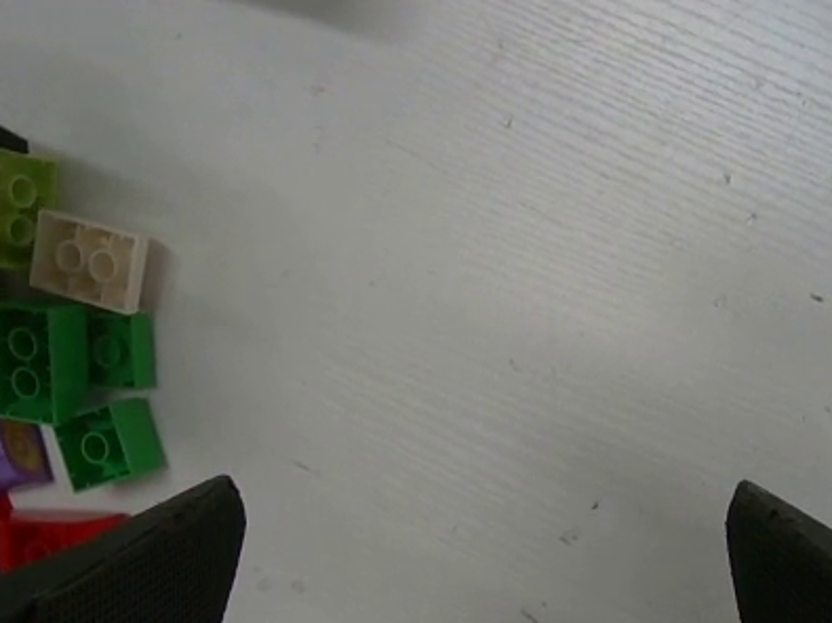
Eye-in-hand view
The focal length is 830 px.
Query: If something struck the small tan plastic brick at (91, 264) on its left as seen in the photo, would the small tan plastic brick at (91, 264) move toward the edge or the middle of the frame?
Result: The middle
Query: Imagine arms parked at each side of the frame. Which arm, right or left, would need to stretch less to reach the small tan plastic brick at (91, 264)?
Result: Left
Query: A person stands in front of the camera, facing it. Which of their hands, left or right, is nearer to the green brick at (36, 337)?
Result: Right
